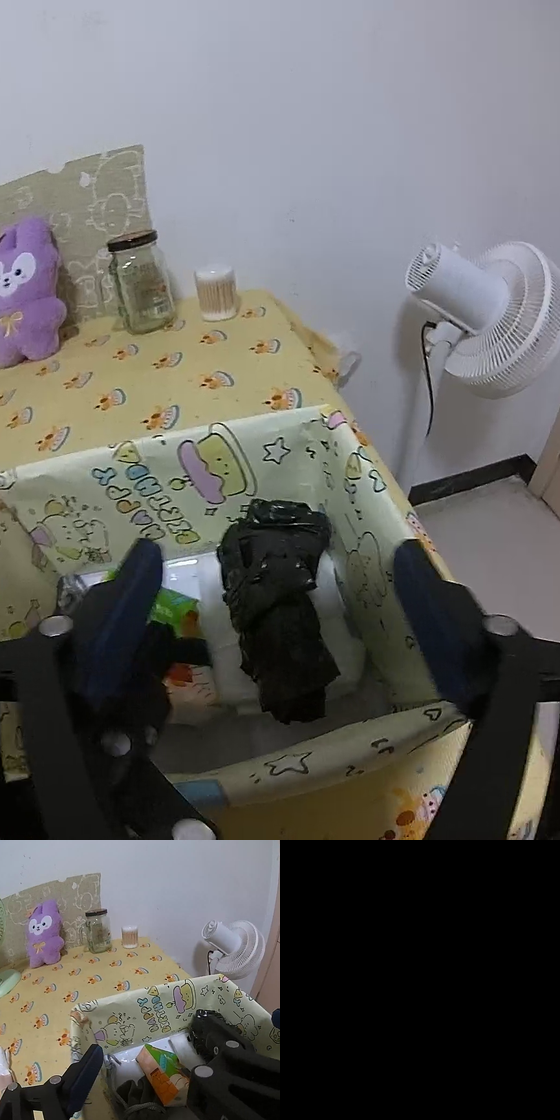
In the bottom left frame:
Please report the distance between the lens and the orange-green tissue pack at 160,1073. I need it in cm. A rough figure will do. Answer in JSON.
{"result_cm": 13}

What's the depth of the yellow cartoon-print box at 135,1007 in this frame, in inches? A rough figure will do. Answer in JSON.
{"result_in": 7}

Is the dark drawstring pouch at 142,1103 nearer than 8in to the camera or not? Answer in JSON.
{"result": true}

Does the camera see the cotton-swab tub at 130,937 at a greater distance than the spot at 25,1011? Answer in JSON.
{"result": true}

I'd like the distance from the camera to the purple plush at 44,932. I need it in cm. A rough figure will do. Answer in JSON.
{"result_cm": 45}

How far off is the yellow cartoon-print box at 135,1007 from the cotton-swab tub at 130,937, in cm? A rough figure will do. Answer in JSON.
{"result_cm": 41}

